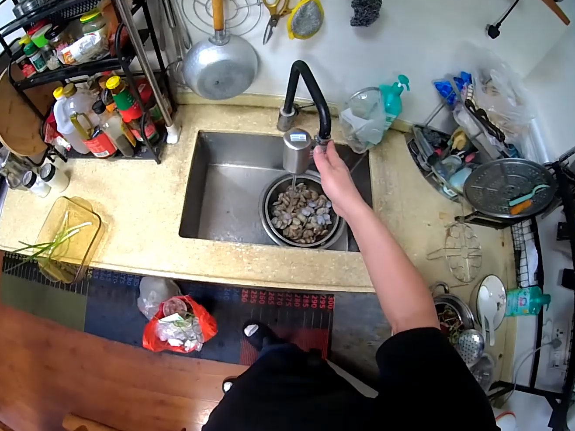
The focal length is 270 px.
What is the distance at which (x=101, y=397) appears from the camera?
100.3 centimetres

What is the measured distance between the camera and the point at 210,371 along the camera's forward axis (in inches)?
48.30

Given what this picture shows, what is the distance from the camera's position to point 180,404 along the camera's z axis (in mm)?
1141

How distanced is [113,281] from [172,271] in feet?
3.161

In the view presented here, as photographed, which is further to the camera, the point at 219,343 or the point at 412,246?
the point at 219,343

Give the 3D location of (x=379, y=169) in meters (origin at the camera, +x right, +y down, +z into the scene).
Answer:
(0.304, -0.153, 0.848)

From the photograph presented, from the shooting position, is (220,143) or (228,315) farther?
(228,315)

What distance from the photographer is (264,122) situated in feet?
2.726

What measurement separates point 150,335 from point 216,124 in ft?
2.764

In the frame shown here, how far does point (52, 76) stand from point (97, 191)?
1.293ft

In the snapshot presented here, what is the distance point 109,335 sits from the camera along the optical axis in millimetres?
1165

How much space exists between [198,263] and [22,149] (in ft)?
2.160

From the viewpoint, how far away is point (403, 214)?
807mm

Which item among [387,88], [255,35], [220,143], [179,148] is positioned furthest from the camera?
[220,143]

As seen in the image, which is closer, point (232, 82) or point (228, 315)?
point (232, 82)

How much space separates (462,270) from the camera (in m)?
0.707

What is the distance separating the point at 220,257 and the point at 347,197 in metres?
0.387

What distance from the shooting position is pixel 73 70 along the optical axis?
0.425 meters

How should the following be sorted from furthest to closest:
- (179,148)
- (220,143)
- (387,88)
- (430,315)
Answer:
(220,143), (179,148), (387,88), (430,315)

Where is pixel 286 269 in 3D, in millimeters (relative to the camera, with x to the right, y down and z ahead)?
(-1, 143, 703)

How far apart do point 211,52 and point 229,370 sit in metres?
1.415

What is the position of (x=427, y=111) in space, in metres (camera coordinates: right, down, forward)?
(0.495, -0.372, 0.802)

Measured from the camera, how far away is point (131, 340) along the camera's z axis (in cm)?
119.4
